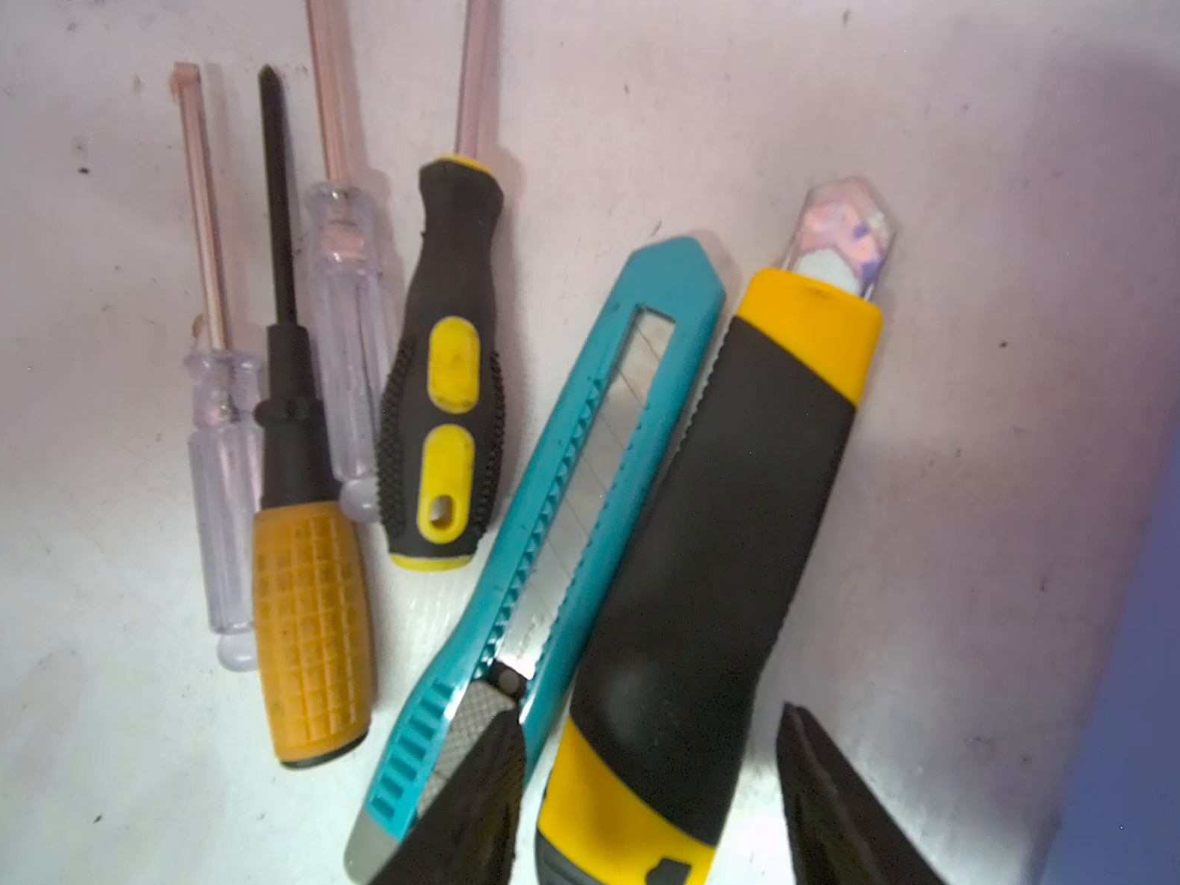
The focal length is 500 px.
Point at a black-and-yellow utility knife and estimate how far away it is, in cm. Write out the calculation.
Location: (730, 499)
Edges: (640, 521), (802, 573)
Size in the image = sqrt((802 - 640)^2 + (573 - 521)^2) = 170 px
Real size ≈ 3.5 cm
Depth = focal length * real size / size in the image = 500 * 3.5 / 170 = 10.3 cm
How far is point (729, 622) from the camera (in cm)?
10.3
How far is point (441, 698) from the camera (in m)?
0.116
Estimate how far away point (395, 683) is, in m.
0.132
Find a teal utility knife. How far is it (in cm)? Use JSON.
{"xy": [559, 507], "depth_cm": 12.3}
